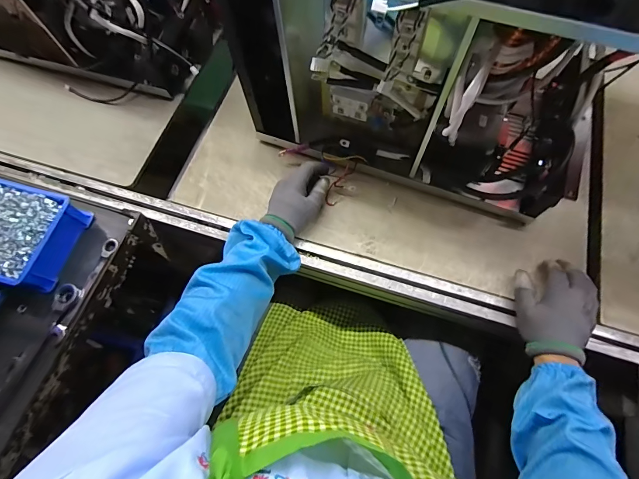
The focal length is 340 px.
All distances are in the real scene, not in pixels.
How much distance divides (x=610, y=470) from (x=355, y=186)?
1.566ft

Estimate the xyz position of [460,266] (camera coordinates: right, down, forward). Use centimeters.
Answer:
(22.5, 4.4, 54.0)

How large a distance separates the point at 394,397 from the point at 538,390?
0.641 feet

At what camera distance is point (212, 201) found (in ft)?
1.986

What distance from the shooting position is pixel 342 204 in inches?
23.22

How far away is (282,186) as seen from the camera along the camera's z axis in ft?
1.781

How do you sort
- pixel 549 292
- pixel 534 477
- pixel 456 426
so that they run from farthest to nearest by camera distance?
pixel 456 426, pixel 549 292, pixel 534 477

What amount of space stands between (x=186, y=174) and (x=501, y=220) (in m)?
0.566

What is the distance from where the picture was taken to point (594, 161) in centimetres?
61.1

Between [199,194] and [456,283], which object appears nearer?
[456,283]

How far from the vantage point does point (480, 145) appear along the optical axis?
20.10 inches

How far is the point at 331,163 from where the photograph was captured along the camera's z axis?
59.6cm

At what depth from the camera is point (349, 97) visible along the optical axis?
53.7cm

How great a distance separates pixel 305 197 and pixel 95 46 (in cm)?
56.4

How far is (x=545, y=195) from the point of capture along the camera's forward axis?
1.724 feet

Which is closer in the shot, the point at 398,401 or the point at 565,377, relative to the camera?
the point at 565,377

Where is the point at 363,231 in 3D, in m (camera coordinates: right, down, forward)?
(0.075, -0.013, 0.572)

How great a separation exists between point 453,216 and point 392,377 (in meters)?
0.295

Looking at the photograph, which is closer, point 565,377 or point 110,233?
point 565,377

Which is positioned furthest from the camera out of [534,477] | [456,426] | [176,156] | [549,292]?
[176,156]

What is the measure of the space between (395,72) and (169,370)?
0.412m

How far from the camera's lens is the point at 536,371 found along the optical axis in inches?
17.88

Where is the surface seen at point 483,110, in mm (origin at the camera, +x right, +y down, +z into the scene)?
(240, -189, 496)
